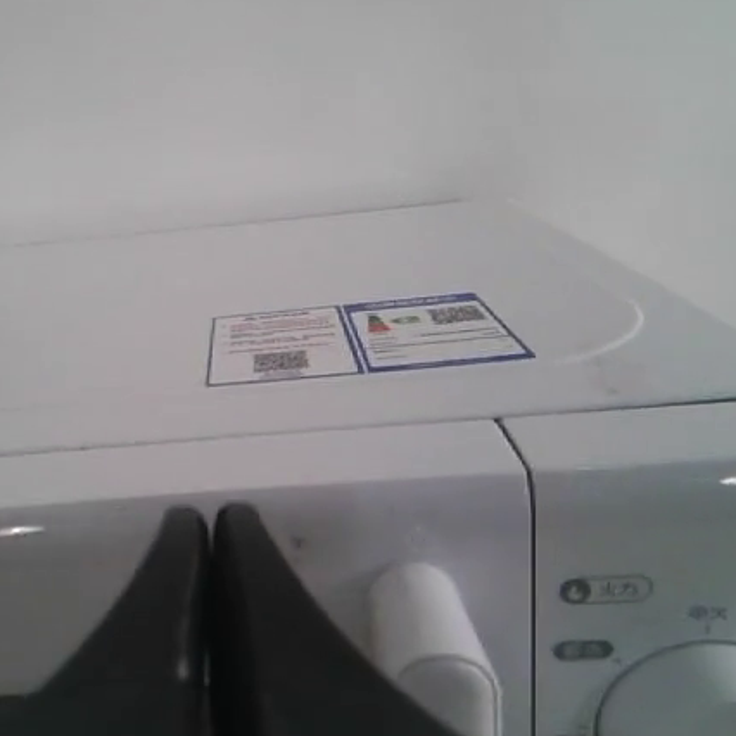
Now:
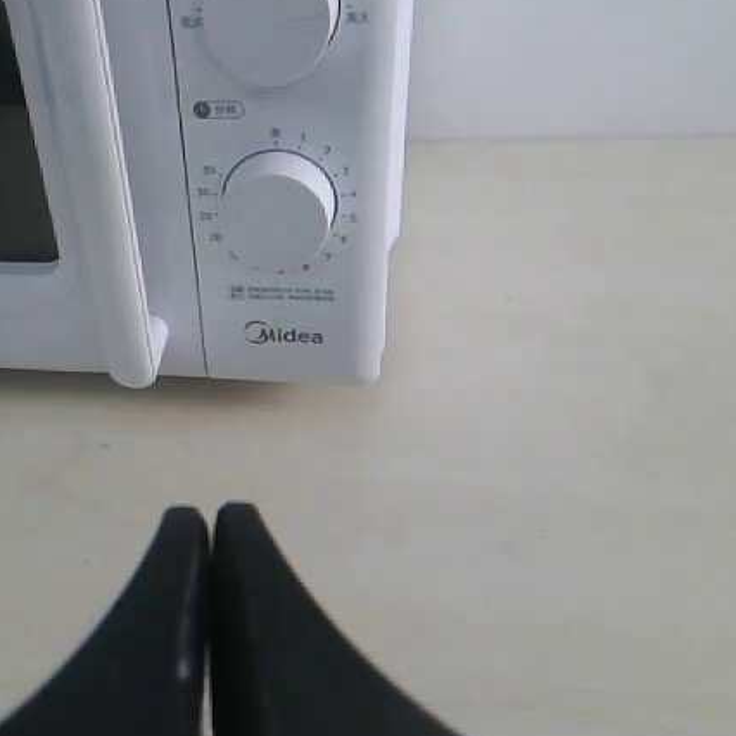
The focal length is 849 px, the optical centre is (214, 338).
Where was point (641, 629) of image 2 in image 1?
out of view
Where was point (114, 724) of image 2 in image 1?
on the gripper
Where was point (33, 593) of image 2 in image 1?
out of view
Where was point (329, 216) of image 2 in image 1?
out of view
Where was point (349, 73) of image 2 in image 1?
out of view
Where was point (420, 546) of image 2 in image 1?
out of view
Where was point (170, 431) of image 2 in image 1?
out of view
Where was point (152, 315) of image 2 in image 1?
out of view
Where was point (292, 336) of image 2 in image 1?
out of view
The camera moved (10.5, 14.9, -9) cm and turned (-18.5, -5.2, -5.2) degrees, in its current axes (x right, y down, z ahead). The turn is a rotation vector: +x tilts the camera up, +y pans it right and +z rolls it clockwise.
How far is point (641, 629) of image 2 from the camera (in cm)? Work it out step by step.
In image 1: out of view, so can't triangulate
Depth ≈ 30.4 cm
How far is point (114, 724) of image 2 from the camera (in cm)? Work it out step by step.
In image 1: it moves with the camera, so can't triangulate
Depth ≈ 6.7 cm
